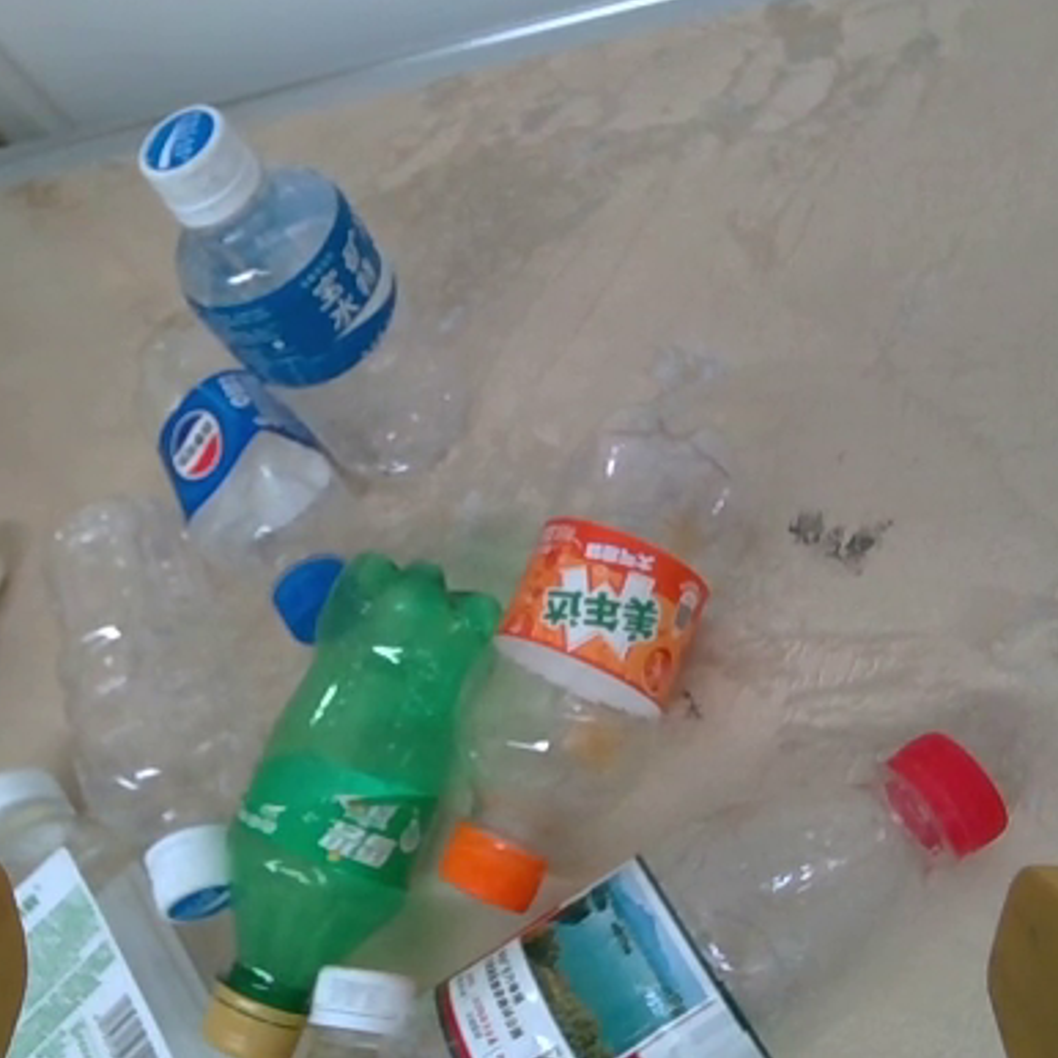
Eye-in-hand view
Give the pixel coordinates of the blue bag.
no blue bag in view
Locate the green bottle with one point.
<346, 793>
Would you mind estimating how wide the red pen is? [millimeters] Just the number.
not visible
